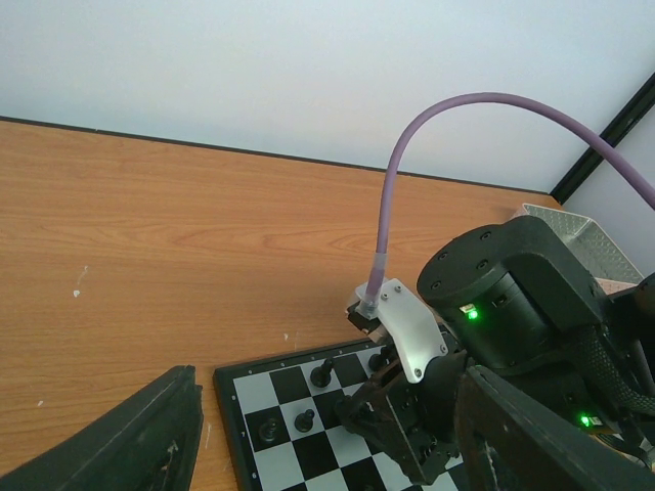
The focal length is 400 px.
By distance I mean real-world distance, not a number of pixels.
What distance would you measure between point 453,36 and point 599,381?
0.59 m

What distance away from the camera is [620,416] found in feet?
0.59

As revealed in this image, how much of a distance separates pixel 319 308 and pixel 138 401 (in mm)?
391

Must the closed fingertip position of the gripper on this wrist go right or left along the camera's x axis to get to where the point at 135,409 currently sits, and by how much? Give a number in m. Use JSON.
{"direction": "left", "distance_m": 0.034}

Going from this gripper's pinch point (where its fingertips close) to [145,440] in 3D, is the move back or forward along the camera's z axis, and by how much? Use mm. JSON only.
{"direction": "back", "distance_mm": 26}

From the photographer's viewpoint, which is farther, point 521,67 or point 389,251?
point 521,67

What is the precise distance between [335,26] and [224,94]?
0.626 feet

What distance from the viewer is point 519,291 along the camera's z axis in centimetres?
18.8

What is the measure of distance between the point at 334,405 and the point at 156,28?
51.3 cm

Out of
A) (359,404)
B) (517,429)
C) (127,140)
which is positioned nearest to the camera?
(517,429)

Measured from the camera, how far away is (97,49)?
0.52m

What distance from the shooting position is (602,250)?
71.6cm

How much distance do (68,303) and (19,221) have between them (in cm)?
12.3

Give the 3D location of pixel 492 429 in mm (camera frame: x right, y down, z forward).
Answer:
(32, 35, 76)

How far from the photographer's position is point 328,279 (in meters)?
0.50

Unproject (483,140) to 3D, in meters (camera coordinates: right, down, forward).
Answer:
(0.315, -0.210, 0.788)

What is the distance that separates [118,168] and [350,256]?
12.92 inches

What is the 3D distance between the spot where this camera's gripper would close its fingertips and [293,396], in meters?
0.28

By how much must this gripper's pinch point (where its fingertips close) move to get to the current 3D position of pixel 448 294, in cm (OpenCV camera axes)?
(6.0, -1.2, 10.1)

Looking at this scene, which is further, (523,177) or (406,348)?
(523,177)

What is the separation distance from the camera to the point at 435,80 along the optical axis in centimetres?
66.7

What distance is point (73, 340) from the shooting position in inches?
13.65

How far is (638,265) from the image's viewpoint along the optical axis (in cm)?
77.9

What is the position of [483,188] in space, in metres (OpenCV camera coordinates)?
(0.324, -0.118, 0.812)

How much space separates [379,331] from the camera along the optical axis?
0.940ft

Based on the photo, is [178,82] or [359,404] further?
[178,82]

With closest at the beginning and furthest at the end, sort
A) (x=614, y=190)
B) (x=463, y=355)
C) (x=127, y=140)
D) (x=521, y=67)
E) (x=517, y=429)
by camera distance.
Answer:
(x=517, y=429) < (x=463, y=355) < (x=127, y=140) < (x=521, y=67) < (x=614, y=190)
